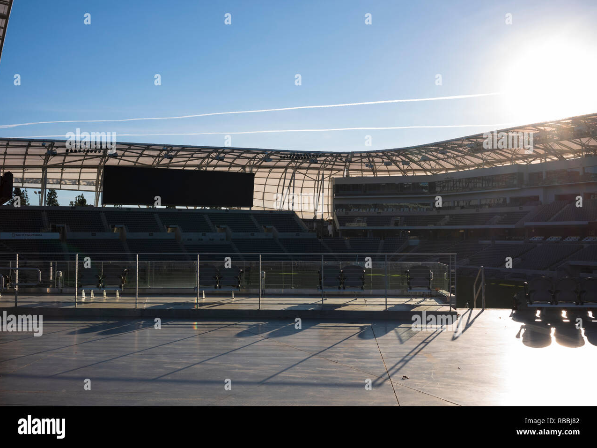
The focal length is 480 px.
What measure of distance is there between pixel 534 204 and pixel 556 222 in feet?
25.3

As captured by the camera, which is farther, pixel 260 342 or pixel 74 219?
pixel 74 219

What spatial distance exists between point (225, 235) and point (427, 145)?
24.5 meters

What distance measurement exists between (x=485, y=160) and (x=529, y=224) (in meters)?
13.3

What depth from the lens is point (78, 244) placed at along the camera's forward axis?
44573 millimetres

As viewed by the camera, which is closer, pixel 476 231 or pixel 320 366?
pixel 320 366

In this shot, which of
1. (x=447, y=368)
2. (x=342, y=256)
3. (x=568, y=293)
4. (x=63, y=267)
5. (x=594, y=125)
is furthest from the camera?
(x=342, y=256)

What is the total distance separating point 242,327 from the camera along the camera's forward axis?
1156cm

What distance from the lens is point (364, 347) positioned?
30.9 feet

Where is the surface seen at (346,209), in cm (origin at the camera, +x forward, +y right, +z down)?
(6775, 681, -210)

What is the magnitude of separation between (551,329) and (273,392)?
7567 millimetres

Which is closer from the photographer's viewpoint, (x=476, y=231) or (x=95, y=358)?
(x=95, y=358)

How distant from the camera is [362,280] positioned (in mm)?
15147

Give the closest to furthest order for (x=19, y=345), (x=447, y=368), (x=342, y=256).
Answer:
(x=447, y=368), (x=19, y=345), (x=342, y=256)

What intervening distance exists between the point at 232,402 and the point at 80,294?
11495 millimetres

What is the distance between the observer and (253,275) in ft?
49.9

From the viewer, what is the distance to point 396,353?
8991 millimetres

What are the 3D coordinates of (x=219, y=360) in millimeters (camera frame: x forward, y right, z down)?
(8415, -1401, 2408)

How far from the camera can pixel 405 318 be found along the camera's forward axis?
41.1 ft

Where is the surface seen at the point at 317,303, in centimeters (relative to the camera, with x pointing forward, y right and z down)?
(1405, 57, 235)

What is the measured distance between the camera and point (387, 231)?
66.0 meters

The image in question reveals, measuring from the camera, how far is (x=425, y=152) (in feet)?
186

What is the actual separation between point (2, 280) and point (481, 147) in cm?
4789
